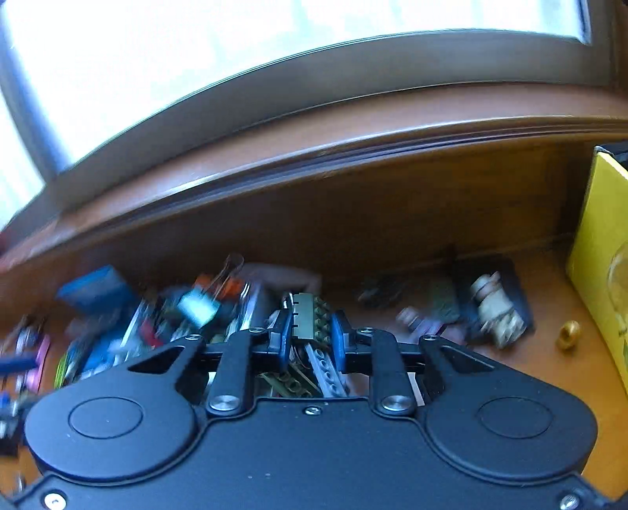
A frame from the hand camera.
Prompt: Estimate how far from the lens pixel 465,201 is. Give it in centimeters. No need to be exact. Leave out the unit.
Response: 15

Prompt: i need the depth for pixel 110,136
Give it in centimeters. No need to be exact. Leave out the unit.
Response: 26

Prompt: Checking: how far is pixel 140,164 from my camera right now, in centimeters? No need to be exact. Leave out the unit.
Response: 26

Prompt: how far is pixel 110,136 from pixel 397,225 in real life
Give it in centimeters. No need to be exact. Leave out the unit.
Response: 31

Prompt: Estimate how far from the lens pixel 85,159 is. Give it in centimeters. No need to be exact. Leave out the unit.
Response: 26

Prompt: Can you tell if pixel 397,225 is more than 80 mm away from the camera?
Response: Yes.

